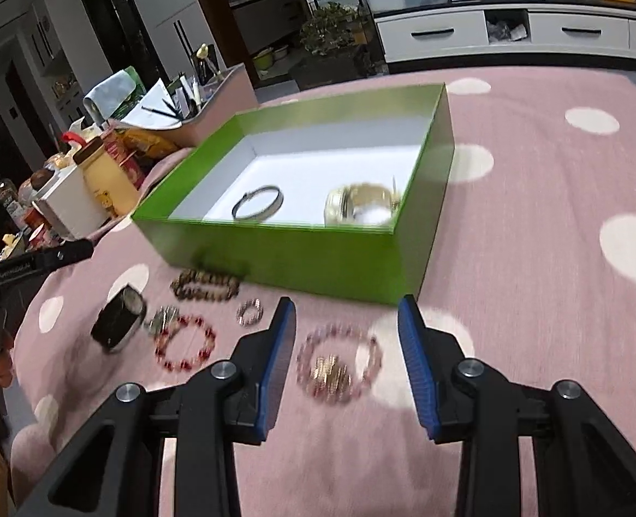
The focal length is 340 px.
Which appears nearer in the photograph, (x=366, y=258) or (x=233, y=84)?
(x=366, y=258)

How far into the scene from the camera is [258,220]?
0.343m

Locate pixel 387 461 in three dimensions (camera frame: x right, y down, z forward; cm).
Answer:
(3.5, 11.1, 15.6)

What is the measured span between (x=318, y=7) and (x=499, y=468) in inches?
94.96

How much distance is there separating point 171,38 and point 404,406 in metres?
3.332

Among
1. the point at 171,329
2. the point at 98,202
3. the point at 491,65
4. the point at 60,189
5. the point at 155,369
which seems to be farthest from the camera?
the point at 491,65

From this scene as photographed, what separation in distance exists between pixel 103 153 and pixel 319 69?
5.096 feet

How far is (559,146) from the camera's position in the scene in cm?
26.2

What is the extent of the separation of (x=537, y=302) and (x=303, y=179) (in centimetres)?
27.4

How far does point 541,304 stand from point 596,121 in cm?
27.0

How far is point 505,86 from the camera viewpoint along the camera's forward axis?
1.243 feet

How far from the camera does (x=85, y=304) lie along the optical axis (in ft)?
1.201

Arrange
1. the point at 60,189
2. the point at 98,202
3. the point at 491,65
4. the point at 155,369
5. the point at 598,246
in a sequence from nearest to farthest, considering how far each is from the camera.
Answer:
the point at 598,246 → the point at 155,369 → the point at 60,189 → the point at 98,202 → the point at 491,65

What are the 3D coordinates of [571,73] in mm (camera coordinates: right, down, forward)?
(390, -277, 348)

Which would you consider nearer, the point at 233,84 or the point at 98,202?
the point at 98,202

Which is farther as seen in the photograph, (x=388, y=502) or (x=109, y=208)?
(x=109, y=208)

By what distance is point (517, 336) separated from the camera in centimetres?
17.3

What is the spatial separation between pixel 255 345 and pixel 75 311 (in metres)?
0.414

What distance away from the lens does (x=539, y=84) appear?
35.4 centimetres

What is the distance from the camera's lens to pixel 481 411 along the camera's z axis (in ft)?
0.206

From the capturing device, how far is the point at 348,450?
168mm

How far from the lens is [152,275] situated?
35.5 cm

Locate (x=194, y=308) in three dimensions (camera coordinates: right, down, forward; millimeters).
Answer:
(-114, 47, 293)
